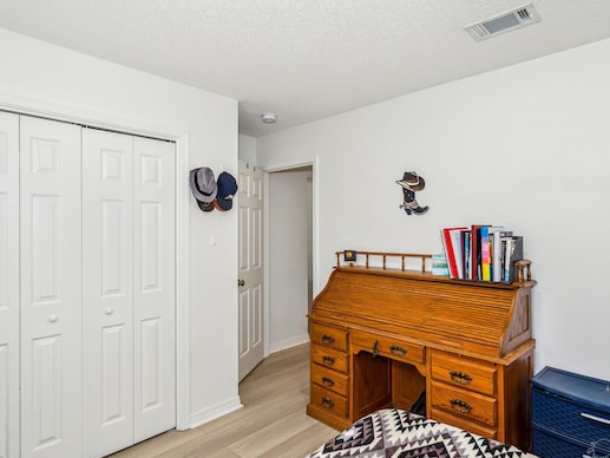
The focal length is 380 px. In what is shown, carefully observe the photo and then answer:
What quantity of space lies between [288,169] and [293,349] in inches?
83.4

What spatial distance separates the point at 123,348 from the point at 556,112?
301cm

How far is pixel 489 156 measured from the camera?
102 inches

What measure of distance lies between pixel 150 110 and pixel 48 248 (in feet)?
3.52

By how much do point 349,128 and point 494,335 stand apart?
199 cm

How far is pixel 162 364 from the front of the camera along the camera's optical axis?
2.57 m

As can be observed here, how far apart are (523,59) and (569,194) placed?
85 centimetres

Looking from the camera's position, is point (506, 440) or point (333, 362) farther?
point (333, 362)

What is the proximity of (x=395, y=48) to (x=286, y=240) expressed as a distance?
2.68 m

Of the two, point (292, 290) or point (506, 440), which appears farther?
point (292, 290)

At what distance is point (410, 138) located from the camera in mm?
2970

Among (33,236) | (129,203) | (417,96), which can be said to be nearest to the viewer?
(33,236)

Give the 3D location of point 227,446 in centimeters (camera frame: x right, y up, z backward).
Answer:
(-52, -143, -247)

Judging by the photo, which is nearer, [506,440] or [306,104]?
[506,440]

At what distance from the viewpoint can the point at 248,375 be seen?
3.71m

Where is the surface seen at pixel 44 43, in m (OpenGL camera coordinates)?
(-1.43, 1.02, -1.99)

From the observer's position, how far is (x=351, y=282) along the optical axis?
2932 millimetres

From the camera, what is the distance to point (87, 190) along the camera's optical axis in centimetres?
220

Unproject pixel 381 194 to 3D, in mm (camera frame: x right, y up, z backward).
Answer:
(609, 281, -3126)

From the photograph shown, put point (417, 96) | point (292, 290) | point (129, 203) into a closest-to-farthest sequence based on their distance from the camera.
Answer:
point (129, 203) → point (417, 96) → point (292, 290)

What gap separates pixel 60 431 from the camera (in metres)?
2.10

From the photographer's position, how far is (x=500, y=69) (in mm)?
2529

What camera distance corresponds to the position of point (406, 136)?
9.80 ft
